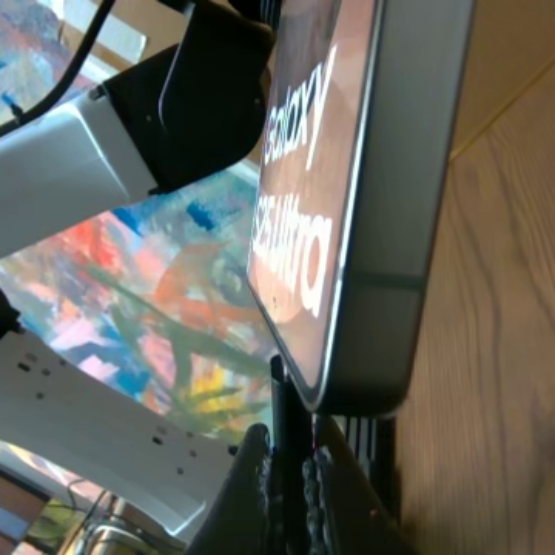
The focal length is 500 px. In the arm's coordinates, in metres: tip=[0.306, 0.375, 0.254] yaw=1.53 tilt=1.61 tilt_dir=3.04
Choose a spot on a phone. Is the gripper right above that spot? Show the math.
Phone: pixel (383, 141)
Going straight down, the gripper lands: right of the picture
Offset right in the picture ~ 0.054 m (measured parallel to the ground, though from here the point appears left of the landing spot)
Offset up in the picture ~ -0.034 m
Picture right, in the arm's axes = (cos(yaw), sin(yaw)) = (cos(1.53), sin(1.53)) = (0.041, 0.999)
Picture up, in the arm's axes = (-sin(yaw), cos(yaw)) = (-0.999, 0.041)
Move = offset right * picture right + offset up * picture up = 0.054 * (0.041, 0.999) + (-0.034) * (-0.999, 0.041) = (0.036, 0.053) m
New position = tip + move = (0.306, 0.375) + (0.036, 0.053) = (0.342, 0.428) m
Distance to move = sqrt(0.036**2 + 0.053**2) = 0.064 m
Lined up (within 0.02 m)? 0.064 >= 0.02, so no
